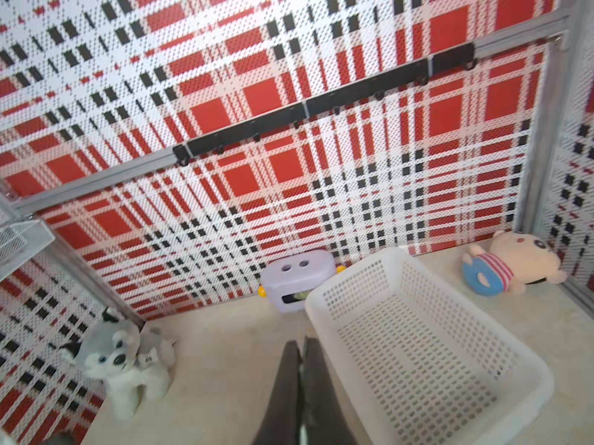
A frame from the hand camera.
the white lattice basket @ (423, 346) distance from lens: 51.5 cm.
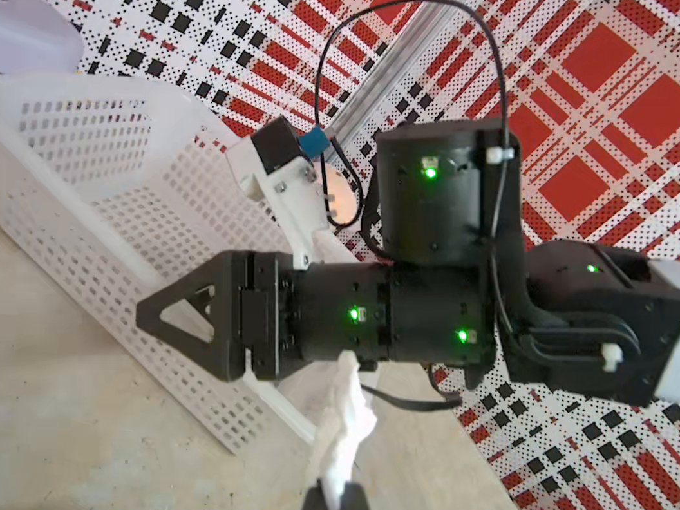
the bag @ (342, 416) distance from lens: 9.6 cm.
